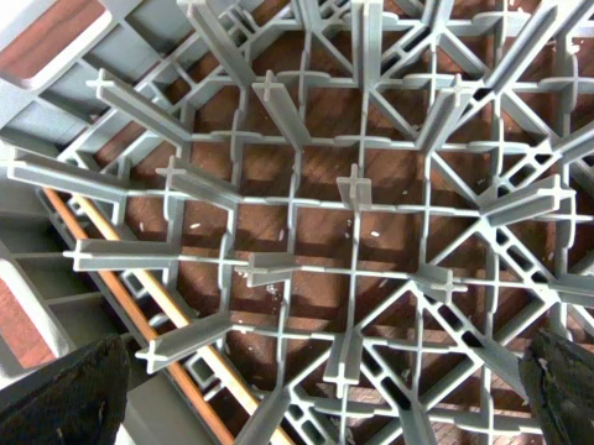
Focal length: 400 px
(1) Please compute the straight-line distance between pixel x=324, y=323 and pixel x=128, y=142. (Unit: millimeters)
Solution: 175 mm
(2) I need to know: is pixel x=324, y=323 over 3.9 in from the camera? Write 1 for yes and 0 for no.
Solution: 1
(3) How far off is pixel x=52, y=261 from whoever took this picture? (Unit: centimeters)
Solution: 24.0 cm
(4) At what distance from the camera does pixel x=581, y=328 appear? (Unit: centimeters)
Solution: 20.9 cm
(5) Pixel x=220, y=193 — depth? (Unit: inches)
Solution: 8.5 in
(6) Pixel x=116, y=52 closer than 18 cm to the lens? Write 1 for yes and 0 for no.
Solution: 0
